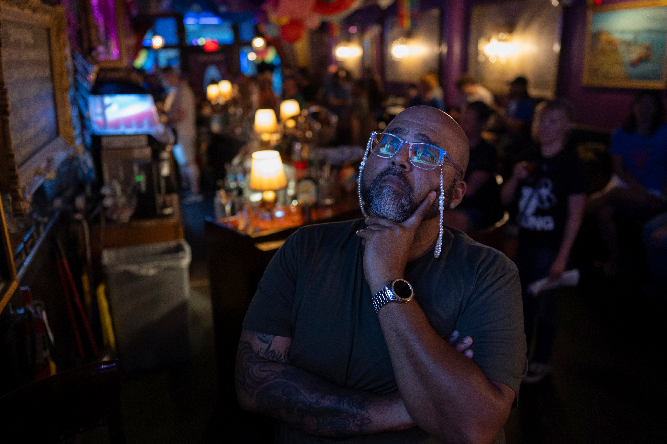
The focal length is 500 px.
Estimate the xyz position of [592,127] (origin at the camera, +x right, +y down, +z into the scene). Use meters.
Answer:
(3.14, -1.15, 5.97)

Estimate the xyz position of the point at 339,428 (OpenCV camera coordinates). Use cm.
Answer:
(1, 49, 118)

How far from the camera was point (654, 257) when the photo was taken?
148 inches

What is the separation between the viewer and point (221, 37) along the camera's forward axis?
16.7 meters

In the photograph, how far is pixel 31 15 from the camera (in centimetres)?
223

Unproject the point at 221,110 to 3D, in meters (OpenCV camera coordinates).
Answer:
(-1.66, -1.66, 7.46)

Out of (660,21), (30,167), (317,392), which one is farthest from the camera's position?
(660,21)

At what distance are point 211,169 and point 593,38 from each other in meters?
5.58

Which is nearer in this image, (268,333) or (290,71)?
(268,333)

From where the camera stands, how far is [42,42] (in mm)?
2540

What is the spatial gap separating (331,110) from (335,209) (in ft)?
18.2

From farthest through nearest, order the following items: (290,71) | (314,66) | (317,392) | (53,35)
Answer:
1. (314,66)
2. (290,71)
3. (53,35)
4. (317,392)

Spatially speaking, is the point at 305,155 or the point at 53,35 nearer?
the point at 53,35

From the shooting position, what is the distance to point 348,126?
774 cm

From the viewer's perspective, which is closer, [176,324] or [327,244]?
[327,244]

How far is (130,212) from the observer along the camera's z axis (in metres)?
3.03

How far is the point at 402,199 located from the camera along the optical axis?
1288mm

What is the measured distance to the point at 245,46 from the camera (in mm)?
16731

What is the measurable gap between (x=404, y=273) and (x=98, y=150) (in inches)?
97.7

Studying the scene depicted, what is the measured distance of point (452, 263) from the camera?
129cm

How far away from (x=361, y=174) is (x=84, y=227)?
2.17 metres

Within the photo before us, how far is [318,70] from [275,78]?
188 cm

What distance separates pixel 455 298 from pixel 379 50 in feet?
42.0
